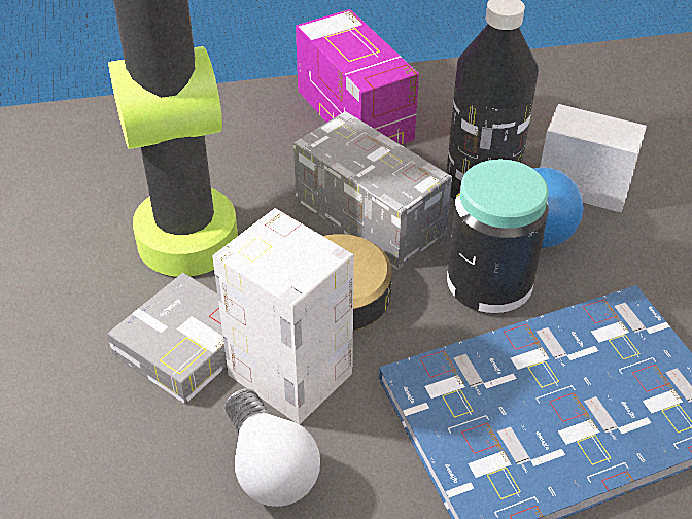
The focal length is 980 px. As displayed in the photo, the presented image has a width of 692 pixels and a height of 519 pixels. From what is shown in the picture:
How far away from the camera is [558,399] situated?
728mm

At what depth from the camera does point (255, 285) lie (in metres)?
0.65

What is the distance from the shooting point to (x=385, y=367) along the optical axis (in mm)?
749

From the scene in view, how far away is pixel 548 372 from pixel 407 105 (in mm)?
310

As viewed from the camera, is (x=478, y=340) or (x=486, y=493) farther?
(x=478, y=340)

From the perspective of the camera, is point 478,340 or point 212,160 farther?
point 212,160

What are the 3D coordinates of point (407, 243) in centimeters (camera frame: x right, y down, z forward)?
(5.2, -1.3, 83.0)

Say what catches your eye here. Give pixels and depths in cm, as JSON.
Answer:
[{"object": "box", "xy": [372, 187], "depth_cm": 81.5}, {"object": "book", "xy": [561, 411], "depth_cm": 72.1}]

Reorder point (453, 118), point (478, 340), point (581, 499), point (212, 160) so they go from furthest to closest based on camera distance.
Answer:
1. point (212, 160)
2. point (453, 118)
3. point (478, 340)
4. point (581, 499)

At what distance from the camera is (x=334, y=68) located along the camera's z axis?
92.1 cm

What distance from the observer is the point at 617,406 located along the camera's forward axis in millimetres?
724

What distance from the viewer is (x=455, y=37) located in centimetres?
255.8

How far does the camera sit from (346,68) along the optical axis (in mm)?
913

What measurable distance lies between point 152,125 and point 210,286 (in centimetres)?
16.1

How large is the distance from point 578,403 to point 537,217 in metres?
0.14

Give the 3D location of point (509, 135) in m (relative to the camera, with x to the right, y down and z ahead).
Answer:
(0.140, -0.106, 0.837)

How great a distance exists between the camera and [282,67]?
2.46 metres

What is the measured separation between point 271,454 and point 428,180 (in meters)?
0.29
